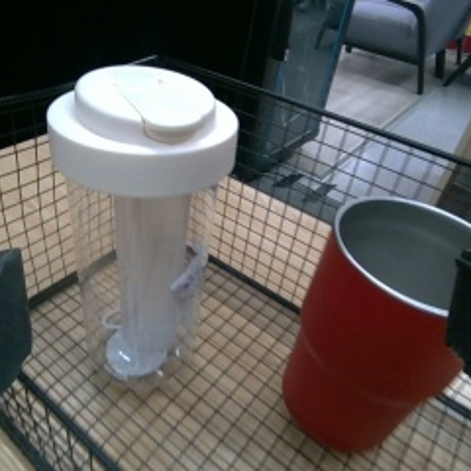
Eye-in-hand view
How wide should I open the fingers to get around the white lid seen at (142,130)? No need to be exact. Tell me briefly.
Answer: Best guess: 8 centimeters.
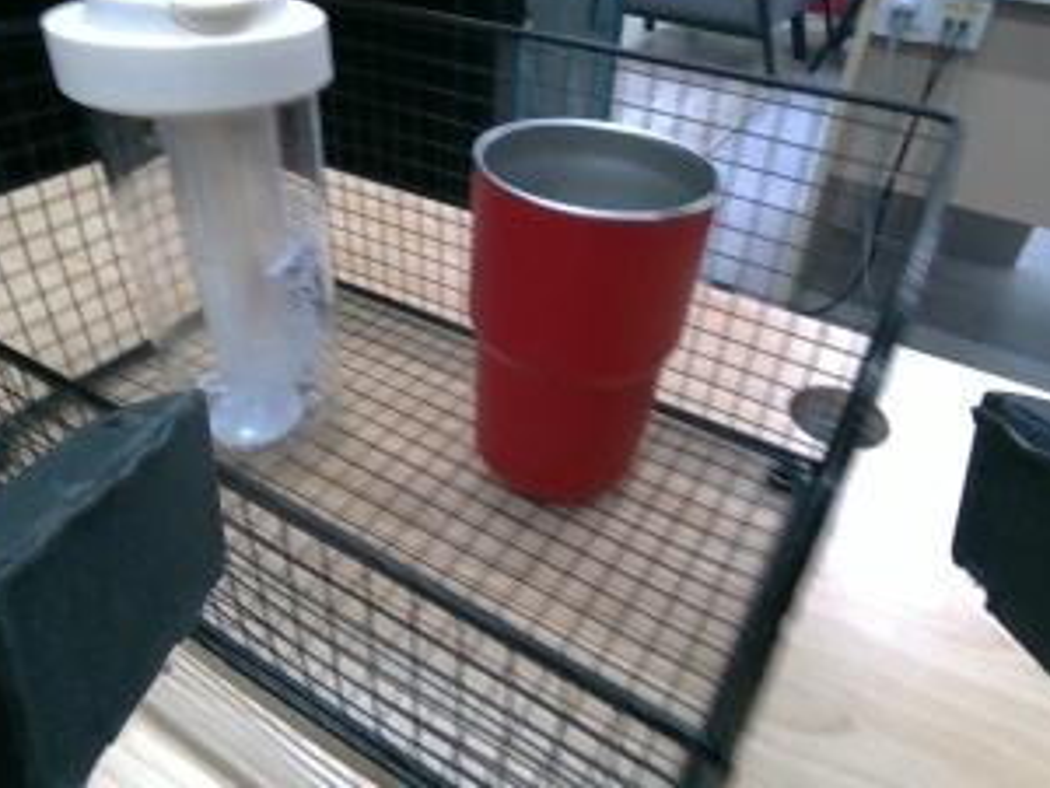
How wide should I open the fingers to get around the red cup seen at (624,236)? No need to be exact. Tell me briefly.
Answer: Best guess: 7 centimeters.
